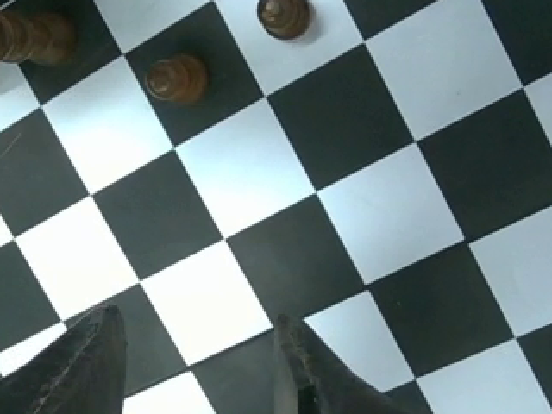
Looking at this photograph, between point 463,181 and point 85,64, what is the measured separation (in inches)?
5.15

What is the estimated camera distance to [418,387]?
25.5cm

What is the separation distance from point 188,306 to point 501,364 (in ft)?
0.354

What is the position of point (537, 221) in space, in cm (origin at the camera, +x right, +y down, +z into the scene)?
(8.2, 0.5, 23.9)

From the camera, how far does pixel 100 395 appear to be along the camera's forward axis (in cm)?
11.9

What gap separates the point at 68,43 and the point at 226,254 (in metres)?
0.088

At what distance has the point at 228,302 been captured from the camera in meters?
0.259

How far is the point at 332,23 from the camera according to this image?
23.6 centimetres

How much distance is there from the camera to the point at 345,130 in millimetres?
242

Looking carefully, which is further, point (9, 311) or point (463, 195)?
point (9, 311)

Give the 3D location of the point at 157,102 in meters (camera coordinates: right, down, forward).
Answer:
(-0.040, -0.035, 0.249)

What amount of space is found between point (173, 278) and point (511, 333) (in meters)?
0.116

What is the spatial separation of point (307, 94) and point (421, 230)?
58mm

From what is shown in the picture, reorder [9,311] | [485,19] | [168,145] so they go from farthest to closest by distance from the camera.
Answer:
[9,311] > [168,145] > [485,19]

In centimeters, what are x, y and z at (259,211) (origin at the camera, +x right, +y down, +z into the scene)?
(-0.6, 0.2, 25.1)

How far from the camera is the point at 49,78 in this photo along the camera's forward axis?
0.832ft

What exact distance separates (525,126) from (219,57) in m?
0.098

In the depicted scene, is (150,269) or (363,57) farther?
(150,269)

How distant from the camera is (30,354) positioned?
275mm

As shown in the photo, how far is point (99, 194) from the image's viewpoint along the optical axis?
0.849 ft

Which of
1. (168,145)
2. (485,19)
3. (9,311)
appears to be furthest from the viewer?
(9,311)

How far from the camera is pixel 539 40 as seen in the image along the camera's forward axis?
22.9 cm
